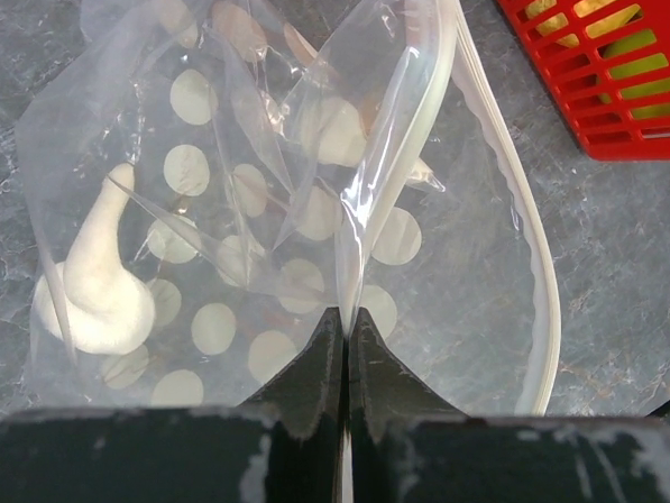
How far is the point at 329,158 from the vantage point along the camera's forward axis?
0.289 m

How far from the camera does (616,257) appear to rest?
382 mm

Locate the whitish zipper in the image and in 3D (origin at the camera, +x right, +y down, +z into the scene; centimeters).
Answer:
[530,238], at (14.8, -1.0, 36.2)

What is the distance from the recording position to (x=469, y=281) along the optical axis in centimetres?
35.1

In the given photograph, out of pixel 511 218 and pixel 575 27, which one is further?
pixel 511 218

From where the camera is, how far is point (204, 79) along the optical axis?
29.9cm

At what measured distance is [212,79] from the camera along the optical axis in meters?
0.300

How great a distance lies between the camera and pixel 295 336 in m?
0.301

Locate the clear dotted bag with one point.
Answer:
(205, 210)

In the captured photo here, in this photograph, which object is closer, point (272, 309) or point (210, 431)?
point (210, 431)

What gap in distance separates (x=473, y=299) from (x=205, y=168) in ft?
0.676

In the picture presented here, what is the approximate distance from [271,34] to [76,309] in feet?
0.656

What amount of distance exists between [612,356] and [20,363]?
421mm

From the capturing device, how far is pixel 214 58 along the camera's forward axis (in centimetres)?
30.0

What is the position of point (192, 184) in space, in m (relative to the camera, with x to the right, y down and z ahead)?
(-0.086, -0.040, 0.297)

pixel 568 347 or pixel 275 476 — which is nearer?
pixel 275 476

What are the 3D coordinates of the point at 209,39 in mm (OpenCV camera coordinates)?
(-77, -129, 299)

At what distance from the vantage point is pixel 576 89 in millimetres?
329

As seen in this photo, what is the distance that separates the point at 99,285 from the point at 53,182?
0.070 meters
